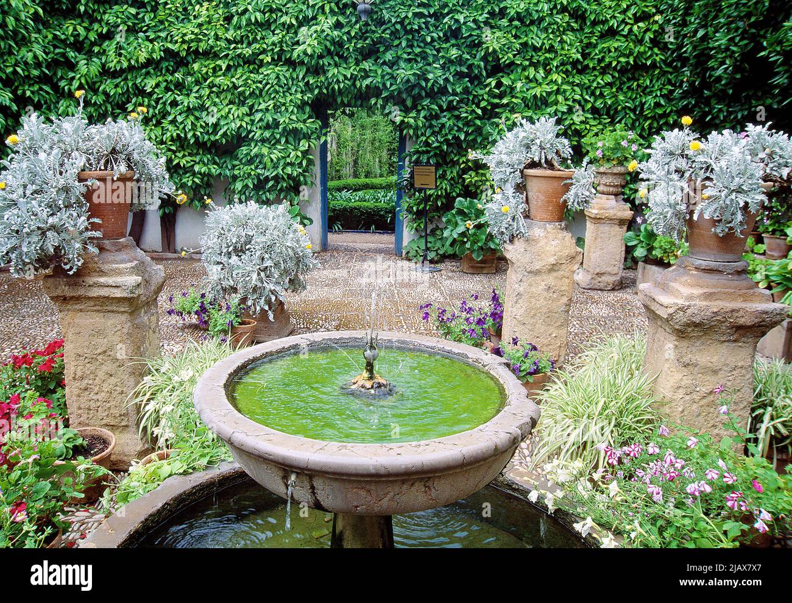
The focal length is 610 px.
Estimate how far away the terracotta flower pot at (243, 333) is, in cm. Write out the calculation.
Edges: (242, 318), (242, 347)
True size ≈ 25.9 cm
Size in the image = 347 − 318 = 29 px
Distance = focal length × true size ÷ size in the image = 610 × 25.9 ÷ 29 = 544.8 cm
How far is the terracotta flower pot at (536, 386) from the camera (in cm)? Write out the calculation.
Edges: (548, 373), (529, 398)
True size ≈ 23.5 cm
Size in the image = √((548 − 529)² + (398 − 373)²) = 31 px
Distance = focal length × true size ÷ size in the image = 610 × 23.5 ÷ 31 = 462.4 cm
